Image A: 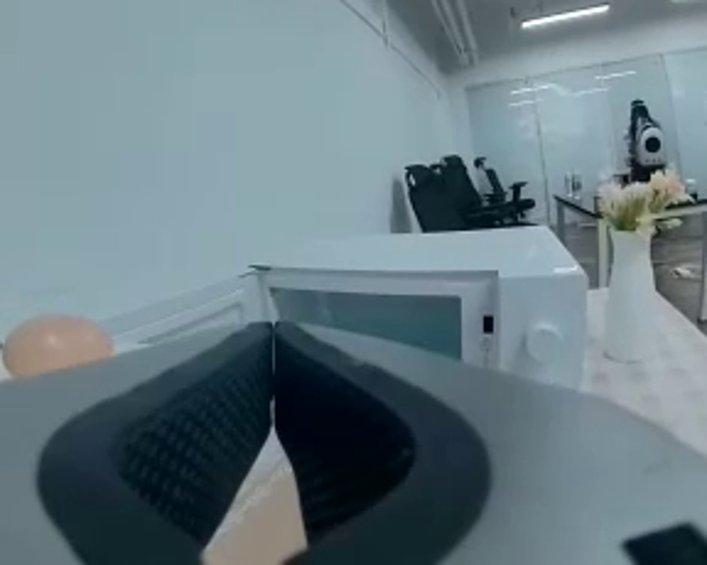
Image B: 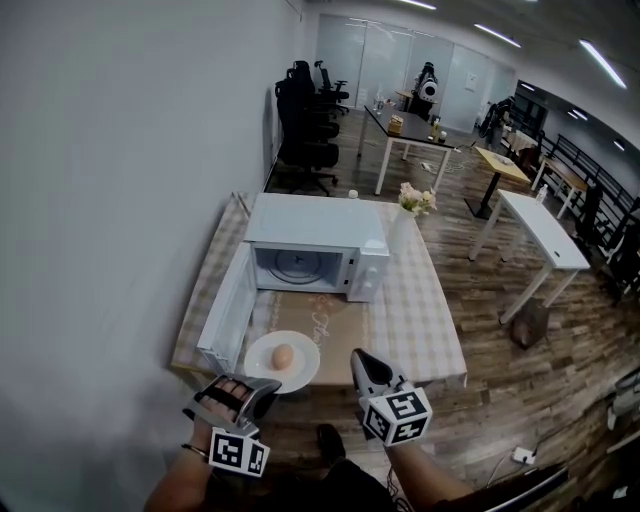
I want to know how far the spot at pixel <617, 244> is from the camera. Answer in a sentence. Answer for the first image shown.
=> The camera is 0.62 m from the spot at pixel <617, 244>.
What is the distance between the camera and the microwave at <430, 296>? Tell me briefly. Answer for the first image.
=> 0.52 m.
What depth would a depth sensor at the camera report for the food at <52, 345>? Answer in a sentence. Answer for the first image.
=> It's roughly 0.15 m from the lens.
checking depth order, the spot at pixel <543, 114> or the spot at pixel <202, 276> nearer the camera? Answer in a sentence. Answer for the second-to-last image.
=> The spot at pixel <202, 276> is closest.
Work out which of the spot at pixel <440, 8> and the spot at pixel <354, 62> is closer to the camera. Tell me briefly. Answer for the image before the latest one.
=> Should be the spot at pixel <354, 62>.
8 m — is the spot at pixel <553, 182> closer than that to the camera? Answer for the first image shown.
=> yep
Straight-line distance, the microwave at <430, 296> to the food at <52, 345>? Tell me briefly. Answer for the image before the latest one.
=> Around 0.44 m, point to point.
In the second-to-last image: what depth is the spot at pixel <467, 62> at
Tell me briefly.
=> Estimated at 4.91 m.
